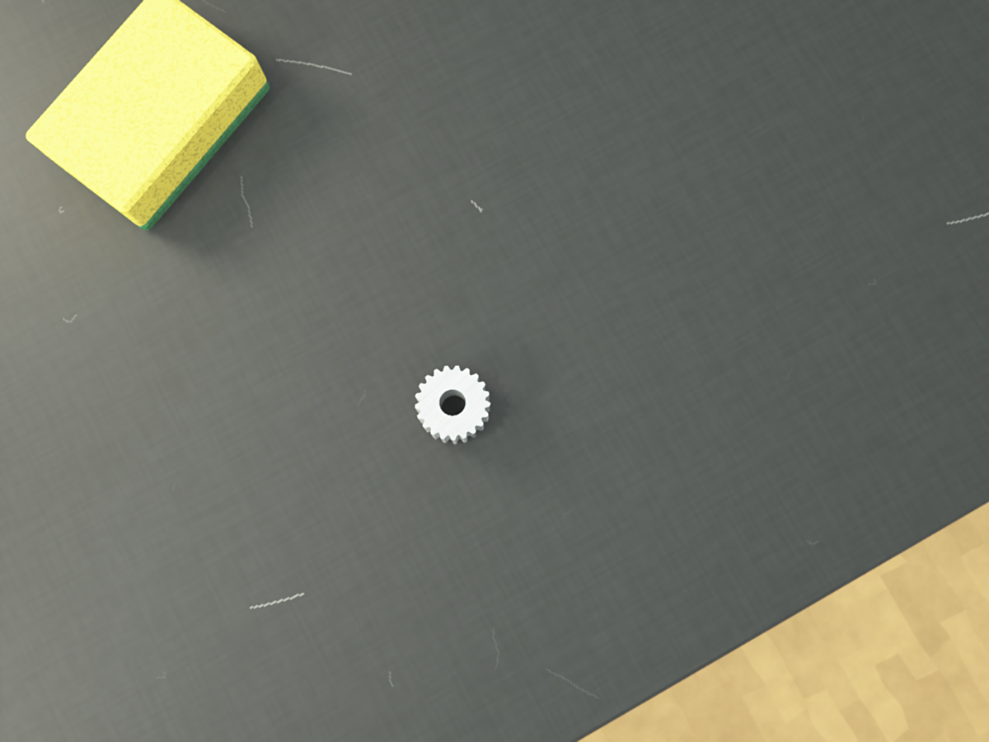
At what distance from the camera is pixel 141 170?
39.3 centimetres

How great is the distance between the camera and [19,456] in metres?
0.402

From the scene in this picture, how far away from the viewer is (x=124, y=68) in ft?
1.315

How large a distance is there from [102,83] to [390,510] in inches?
8.67

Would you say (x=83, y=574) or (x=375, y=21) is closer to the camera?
(x=83, y=574)

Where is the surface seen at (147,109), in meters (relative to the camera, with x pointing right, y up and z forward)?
(-0.148, 0.111, 0.398)

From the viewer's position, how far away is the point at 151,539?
0.397m

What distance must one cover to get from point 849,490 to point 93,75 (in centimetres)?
37.0

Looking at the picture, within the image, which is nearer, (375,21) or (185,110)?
(185,110)

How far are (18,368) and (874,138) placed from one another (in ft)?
1.301

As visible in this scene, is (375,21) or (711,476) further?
(375,21)

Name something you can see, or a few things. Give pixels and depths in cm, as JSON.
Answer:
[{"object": "sponge", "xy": [151, 109], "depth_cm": 39.8}]

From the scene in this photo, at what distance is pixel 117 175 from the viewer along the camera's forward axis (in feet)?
1.289

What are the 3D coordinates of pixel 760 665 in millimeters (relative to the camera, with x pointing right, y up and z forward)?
(369, -409, 1296)

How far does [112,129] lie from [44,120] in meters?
0.029

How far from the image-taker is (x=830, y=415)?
16.01 inches

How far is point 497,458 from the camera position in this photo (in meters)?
0.403

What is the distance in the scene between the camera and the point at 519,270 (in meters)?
0.417
